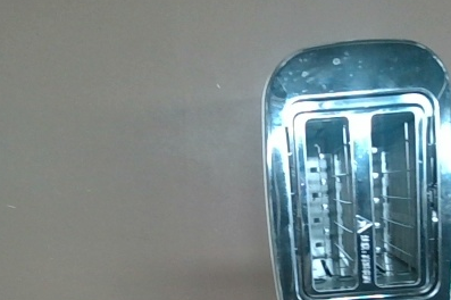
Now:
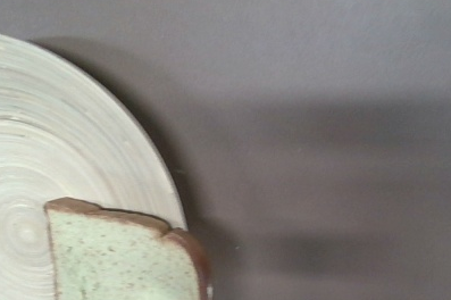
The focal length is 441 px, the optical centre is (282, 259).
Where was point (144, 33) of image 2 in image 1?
out of view
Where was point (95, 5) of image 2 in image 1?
out of view
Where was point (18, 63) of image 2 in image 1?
out of view
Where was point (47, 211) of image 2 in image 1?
out of view
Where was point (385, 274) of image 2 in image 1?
[144, 274]
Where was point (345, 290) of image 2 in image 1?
[120, 288]
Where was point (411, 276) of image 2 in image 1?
[160, 275]
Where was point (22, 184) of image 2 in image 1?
out of view
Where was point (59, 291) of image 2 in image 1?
out of view
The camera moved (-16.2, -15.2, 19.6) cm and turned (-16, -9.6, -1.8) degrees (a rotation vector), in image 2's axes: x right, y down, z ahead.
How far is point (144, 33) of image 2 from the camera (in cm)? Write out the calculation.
In image 1: out of view, so can't triangulate
Estimated depth: about 31.0 cm
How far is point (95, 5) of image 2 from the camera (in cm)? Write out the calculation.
In image 1: out of view, so can't triangulate
Estimated depth: about 30.8 cm
